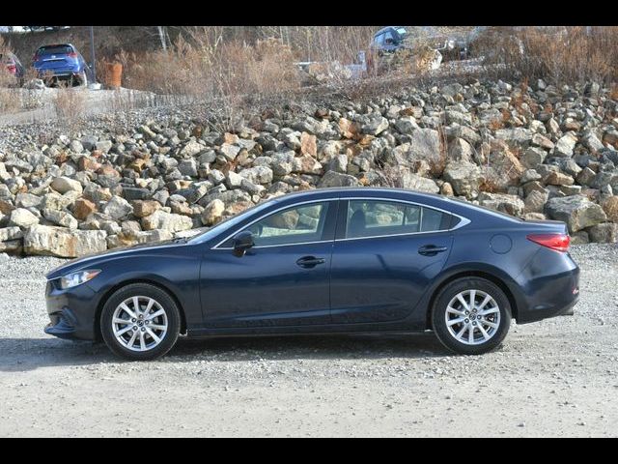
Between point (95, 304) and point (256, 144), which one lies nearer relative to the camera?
point (95, 304)

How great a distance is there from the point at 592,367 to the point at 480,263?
126 cm

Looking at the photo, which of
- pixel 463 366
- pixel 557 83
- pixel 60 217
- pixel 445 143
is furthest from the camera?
pixel 557 83

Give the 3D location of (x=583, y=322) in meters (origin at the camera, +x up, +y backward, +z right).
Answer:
(-0.91, -9.64, 2.78)

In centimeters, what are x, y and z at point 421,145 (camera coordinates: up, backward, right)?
(177, -1952, 231)

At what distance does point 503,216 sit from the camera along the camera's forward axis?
8562 mm

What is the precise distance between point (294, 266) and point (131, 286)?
4.69 ft

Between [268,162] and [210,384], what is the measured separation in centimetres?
1187

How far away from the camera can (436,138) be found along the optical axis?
64.3 feet

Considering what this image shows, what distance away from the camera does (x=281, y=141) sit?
20.2m

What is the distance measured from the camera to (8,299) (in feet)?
38.8

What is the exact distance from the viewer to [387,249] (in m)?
8.24

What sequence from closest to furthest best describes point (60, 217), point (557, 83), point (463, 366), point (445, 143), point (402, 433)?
point (402, 433) → point (463, 366) → point (60, 217) → point (445, 143) → point (557, 83)

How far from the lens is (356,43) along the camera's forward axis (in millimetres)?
24672

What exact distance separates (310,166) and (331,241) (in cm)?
1079

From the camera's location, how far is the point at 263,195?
17.9m

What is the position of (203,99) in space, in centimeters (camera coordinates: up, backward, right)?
(320, -2295, -255)

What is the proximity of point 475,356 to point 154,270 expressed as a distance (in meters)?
2.88

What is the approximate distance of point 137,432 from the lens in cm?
615

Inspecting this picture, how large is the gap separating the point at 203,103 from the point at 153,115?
1.20 metres

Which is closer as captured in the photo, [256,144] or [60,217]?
[60,217]

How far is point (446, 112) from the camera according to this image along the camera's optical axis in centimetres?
2145

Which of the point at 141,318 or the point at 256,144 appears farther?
the point at 256,144
